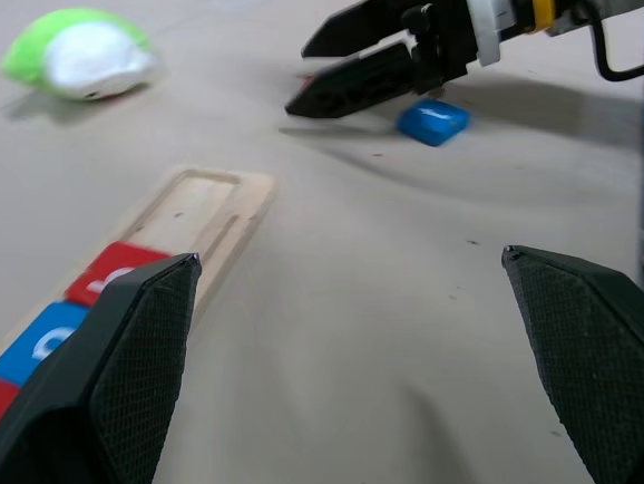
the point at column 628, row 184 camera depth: 209 mm
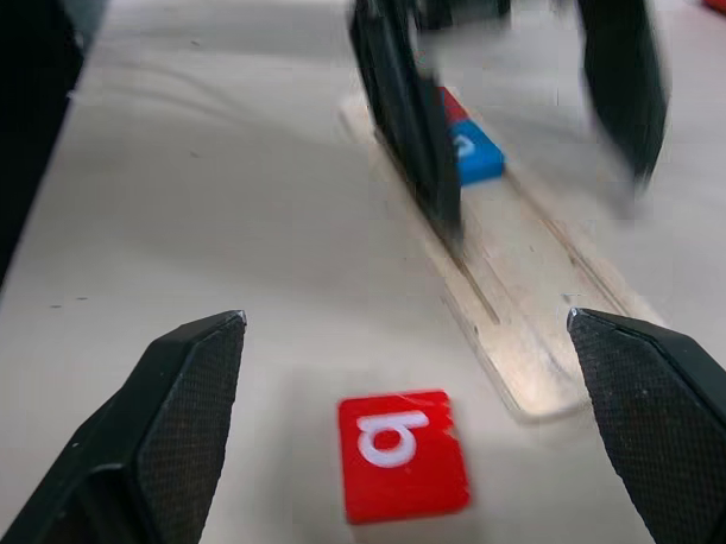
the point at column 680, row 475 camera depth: 67 mm
